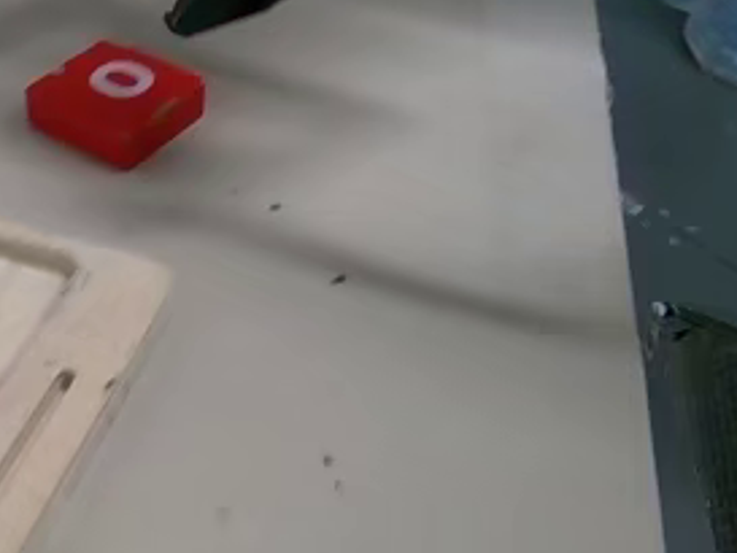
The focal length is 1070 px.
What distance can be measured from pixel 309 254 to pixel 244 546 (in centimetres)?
7.2

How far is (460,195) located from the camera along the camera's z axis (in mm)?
242

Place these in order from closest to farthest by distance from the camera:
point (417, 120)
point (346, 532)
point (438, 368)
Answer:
point (346, 532) → point (438, 368) → point (417, 120)

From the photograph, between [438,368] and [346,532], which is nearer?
[346,532]

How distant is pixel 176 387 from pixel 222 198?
5.6cm

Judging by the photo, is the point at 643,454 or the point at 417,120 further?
the point at 417,120

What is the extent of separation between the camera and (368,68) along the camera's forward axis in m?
0.276

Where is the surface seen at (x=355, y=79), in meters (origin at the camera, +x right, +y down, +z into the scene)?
(-0.004, -0.050, 0.271)

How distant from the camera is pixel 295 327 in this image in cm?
20.3

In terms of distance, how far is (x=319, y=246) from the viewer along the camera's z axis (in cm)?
22.2

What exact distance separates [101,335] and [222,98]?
8.6 cm

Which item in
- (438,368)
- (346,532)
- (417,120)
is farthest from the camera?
(417,120)

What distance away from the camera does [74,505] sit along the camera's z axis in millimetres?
164

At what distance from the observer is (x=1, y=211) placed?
8.49 inches

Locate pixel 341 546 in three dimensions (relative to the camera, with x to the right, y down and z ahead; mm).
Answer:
(-4, 42, 168)

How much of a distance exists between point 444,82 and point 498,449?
11.8 cm

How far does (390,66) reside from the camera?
0.279 m

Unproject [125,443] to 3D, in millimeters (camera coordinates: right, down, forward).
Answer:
(-41, 28, 175)

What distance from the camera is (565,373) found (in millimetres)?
205

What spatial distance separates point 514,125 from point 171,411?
0.407ft

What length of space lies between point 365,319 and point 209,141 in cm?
6.4

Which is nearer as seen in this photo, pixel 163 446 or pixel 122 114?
pixel 163 446

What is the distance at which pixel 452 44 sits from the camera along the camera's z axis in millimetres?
291
